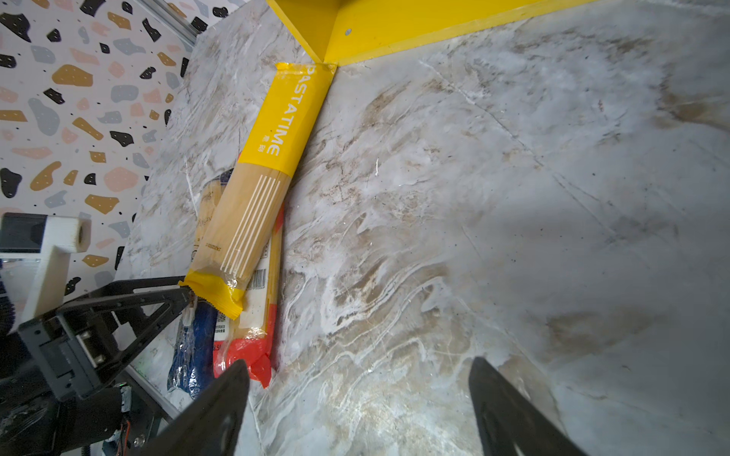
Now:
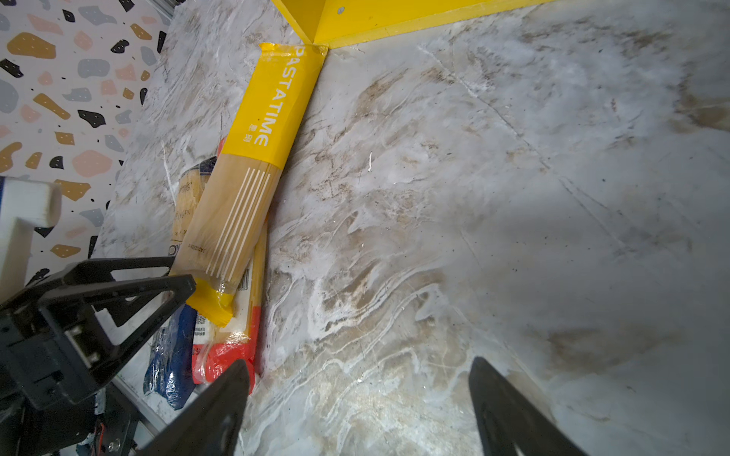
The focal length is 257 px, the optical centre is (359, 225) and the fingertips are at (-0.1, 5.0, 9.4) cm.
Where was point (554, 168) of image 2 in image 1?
[548, 165]
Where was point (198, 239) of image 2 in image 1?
[214, 240]
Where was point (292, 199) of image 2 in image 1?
[305, 204]
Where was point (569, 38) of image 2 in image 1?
[557, 47]
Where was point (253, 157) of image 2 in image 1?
[265, 166]
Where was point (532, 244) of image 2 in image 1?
[529, 236]
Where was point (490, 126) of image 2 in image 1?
[487, 129]
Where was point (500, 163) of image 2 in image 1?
[497, 163]
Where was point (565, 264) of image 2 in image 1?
[560, 253]
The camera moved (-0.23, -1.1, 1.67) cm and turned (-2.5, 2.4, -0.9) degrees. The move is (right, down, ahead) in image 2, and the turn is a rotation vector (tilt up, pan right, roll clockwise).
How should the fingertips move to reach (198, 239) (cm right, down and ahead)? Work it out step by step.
Same point in image 1: (214, 240)
Lens distortion: small, but non-square pixels can throw off triangulation
Depth ≈ 26.0 cm
Right of the camera = (x - centre x) · depth / focal length = (198 - 359) · 26.0 / 257 = -16.3 cm
Down from the camera = (y - centre y) · depth / focal length = (239 - 225) · 26.0 / 257 = 1.4 cm
Offset = (right, down, depth) - fingertips = (-16.3, 1.4, 26.0) - (-0.1, 5.0, 9.4) = (-16.2, -3.6, 16.6) cm
Between the fingers? no
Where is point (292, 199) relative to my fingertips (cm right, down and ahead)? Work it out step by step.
Same point in image 1: (305, 204)
Lens distortion: small
Without the rotation = (305, 204) rotated by (2.5, -2.4, 0.9) degrees = (294, 191)
Shift in y = 191 - 199 = -8 px, too small to triangulate
Depth ≈ 28.9 cm
Right of the camera = (x - centre x) · depth / focal length = (292 - 359) · 28.9 / 257 = -7.5 cm
Down from the camera = (y - centre y) · depth / focal length = (199 - 225) · 28.9 / 257 = -2.9 cm
Offset = (right, down, depth) - fingertips = (-7.5, -2.9, 28.9) - (-0.1, 5.0, 9.4) = (-7.4, -7.9, 19.5) cm
Between the fingers? no
